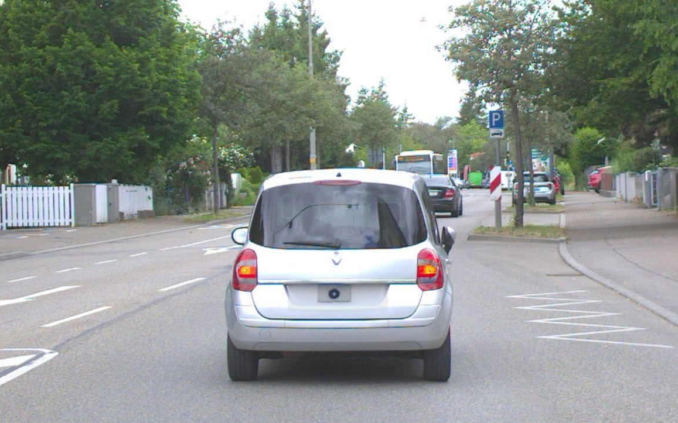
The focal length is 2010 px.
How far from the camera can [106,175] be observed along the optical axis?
67.3 m

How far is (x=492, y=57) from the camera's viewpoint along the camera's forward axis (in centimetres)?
4379

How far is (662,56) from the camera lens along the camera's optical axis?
149 feet

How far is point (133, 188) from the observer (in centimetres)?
6600

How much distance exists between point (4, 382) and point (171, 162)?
57.6 m

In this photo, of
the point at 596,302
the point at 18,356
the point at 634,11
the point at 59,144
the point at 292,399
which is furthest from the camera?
the point at 59,144

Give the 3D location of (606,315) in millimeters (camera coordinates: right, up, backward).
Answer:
(2904, -1120, -21785)

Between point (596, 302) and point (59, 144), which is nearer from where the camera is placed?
point (596, 302)

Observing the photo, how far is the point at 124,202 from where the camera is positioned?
65.5m

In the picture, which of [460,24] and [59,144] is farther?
[59,144]

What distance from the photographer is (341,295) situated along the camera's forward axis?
1392 centimetres

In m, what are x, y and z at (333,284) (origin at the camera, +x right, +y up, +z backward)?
(-0.04, -0.50, -13.84)

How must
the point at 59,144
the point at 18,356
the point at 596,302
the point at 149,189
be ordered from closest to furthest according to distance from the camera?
1. the point at 18,356
2. the point at 596,302
3. the point at 59,144
4. the point at 149,189

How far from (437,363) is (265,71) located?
57.5 meters

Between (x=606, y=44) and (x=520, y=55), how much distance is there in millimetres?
2002

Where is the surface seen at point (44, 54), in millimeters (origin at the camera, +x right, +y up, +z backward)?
(-9440, 5017, -64692)

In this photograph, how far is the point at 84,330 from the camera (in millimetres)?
20373

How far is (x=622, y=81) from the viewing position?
43.1m

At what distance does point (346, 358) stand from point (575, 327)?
6269mm

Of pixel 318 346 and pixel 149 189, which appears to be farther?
pixel 149 189

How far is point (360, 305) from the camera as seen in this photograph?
13841 millimetres

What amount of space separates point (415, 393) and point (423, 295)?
714 millimetres

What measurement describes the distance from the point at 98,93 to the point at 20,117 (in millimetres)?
3194
